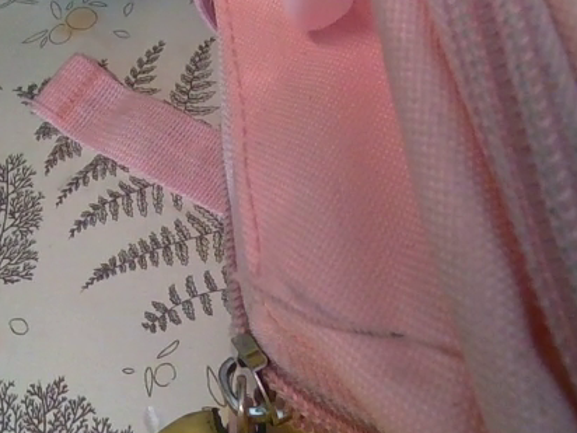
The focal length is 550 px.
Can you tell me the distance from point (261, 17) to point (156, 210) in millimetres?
70

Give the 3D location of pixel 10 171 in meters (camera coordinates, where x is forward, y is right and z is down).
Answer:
(0.169, -0.090, -0.015)

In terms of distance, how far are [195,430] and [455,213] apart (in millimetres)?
50

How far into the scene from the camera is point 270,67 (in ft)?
0.350

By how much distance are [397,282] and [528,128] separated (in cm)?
2.7

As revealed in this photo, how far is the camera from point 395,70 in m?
0.082

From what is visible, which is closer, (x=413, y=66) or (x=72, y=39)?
(x=413, y=66)

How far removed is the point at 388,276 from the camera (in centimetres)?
8.3

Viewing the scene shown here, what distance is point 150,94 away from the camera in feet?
0.591

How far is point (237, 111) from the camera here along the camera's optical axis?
0.103m

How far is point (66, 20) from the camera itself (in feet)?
0.655

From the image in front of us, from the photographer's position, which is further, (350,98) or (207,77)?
(207,77)

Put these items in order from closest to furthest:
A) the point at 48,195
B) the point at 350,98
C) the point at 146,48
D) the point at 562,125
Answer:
the point at 562,125 < the point at 350,98 < the point at 48,195 < the point at 146,48

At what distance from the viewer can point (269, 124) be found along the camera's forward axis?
0.101 meters

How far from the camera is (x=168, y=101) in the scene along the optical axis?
17.8 cm

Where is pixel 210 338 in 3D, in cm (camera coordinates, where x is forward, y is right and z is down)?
(14.1, -2.0, 3.2)

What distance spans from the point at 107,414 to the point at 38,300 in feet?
0.129

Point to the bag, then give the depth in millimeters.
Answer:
(339, 224), 89 millimeters
